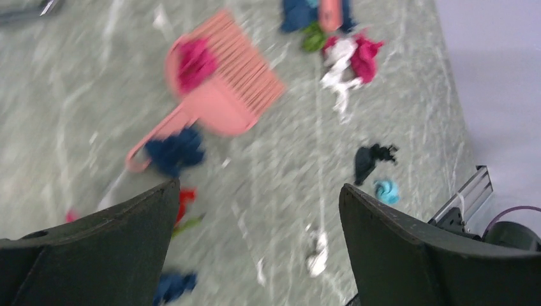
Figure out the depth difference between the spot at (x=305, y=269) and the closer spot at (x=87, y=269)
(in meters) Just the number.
0.282
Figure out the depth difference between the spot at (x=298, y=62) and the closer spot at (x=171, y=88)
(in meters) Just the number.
0.094
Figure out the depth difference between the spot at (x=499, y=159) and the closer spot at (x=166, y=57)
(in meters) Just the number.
0.357
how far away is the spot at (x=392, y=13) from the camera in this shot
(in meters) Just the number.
0.506
